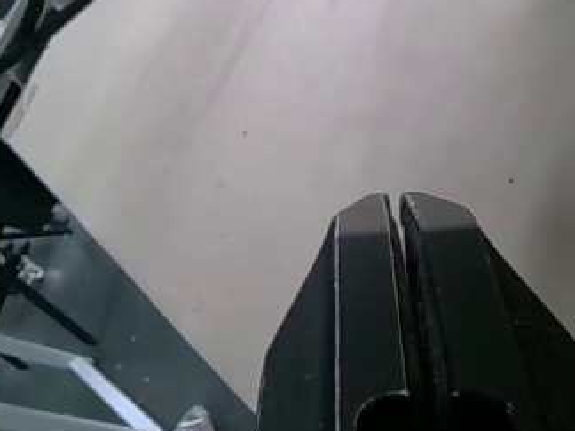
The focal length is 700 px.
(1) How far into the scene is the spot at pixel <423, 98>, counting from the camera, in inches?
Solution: 7.3 in
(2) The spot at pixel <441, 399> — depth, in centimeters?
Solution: 6.3 cm
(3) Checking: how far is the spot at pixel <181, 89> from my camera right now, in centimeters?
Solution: 32.6 cm
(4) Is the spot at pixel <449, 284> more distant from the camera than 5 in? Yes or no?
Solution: No
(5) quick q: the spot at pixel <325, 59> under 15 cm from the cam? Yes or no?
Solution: No
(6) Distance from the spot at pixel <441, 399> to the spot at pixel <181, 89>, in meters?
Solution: 0.280 m
